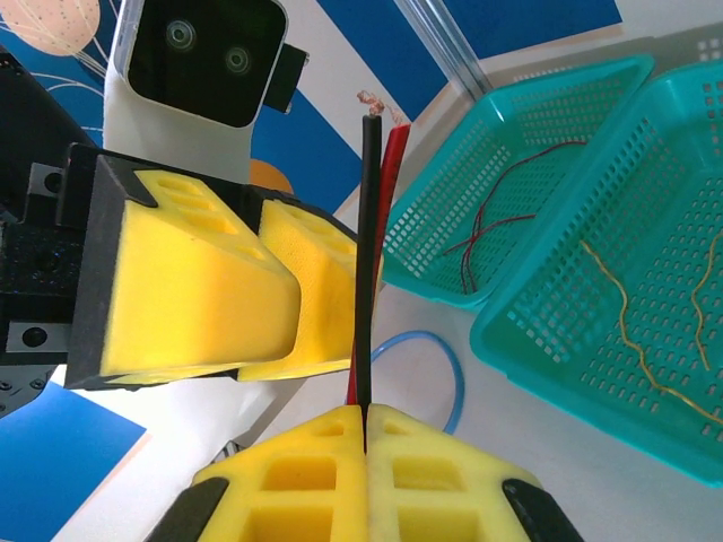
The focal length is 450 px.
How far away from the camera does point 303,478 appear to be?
73mm

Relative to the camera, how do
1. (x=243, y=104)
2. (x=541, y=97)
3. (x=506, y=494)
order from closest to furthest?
(x=506, y=494) < (x=243, y=104) < (x=541, y=97)

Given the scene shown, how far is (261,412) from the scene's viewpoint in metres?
0.75

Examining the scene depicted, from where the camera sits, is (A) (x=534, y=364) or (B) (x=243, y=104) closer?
(B) (x=243, y=104)

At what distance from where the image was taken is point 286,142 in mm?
663

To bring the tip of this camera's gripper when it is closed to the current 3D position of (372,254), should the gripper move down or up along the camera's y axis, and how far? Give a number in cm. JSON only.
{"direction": "up", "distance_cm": 3.7}

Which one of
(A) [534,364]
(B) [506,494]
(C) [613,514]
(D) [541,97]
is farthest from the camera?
(D) [541,97]

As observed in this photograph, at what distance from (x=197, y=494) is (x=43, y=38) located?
648 mm

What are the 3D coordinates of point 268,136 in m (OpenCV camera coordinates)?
(-0.133, -0.198, 0.649)

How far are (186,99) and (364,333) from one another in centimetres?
9.8

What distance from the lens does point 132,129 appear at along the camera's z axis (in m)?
0.13

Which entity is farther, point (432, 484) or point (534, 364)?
point (534, 364)

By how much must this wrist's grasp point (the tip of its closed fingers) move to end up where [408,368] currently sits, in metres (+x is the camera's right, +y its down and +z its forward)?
(0.062, 0.091, 0.475)

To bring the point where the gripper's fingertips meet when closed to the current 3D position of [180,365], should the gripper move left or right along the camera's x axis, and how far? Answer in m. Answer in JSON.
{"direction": "left", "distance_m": 0.034}

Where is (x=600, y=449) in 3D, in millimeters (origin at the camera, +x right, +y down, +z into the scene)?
(198, 147, 361)

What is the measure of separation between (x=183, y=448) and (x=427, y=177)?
57.3cm

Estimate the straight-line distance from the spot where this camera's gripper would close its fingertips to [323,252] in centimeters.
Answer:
4.3

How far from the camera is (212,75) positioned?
5.41 inches

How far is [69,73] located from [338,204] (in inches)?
15.44

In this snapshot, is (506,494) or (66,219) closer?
(506,494)

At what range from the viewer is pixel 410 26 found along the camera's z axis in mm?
699

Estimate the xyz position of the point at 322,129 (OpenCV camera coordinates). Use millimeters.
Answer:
(-56, -217, 680)

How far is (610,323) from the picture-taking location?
1.368ft

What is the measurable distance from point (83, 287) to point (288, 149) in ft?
1.96

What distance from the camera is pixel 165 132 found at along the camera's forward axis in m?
0.14

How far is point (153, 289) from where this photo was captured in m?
0.08

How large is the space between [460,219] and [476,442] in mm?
343
